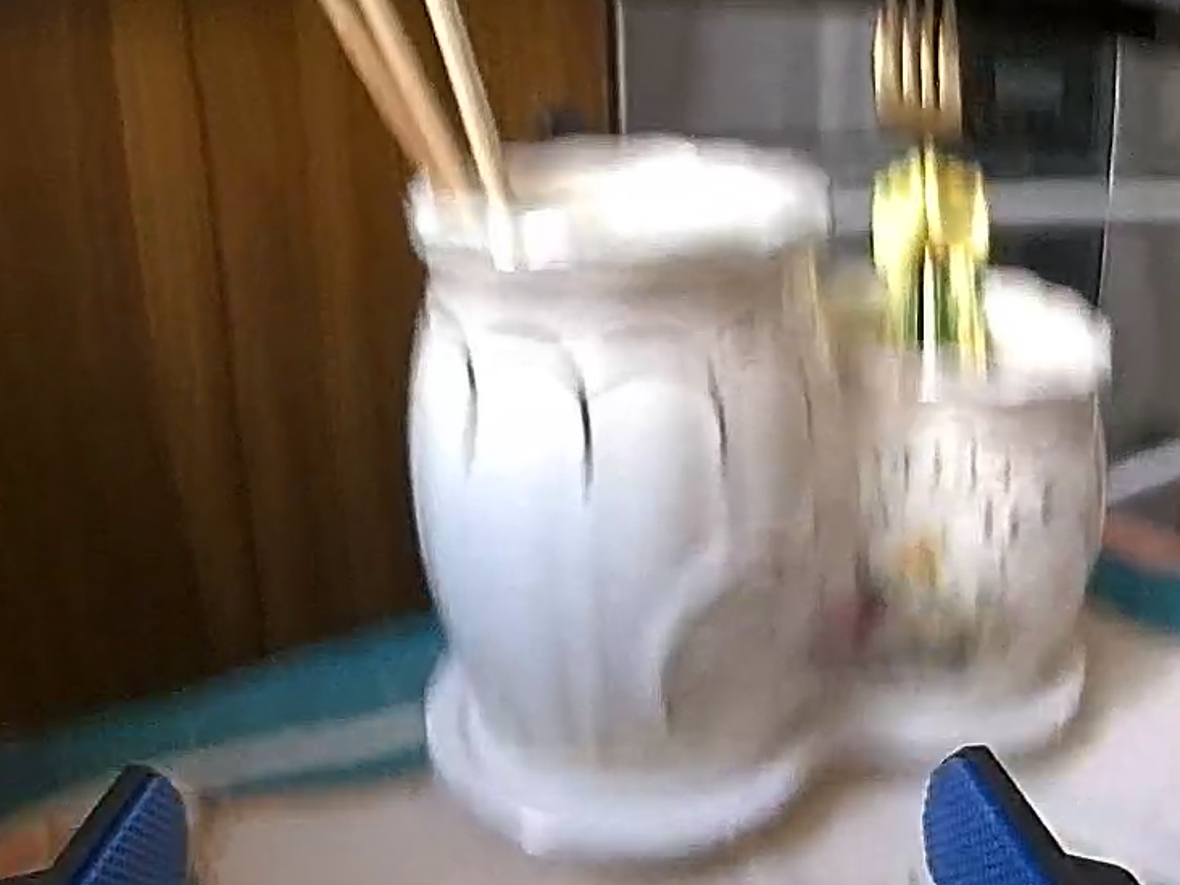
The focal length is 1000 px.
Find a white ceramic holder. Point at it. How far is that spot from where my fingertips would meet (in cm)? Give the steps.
Where the fingertips would meet: at (557, 760), depth ~ 13.1 cm
White ceramic holder: at (671, 524), depth ~ 18.0 cm
Forward = object depth - fingertip depth = 18.0 - 13.1 = 4.9 cm
Right of the fingertips ~ 2.1 cm
Down from the fingertips ~ -3.1 cm
Total distance = sqrt(forward**2 + right**2 + down**2) = sqrt(4.9**2 + 2.1**2 + (-3.1)**2) = 6.2 cm
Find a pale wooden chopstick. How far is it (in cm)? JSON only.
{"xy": [439, 168], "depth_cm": 17.8}
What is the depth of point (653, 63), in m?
0.437
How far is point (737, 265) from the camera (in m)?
0.168
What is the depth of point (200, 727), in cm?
27.3
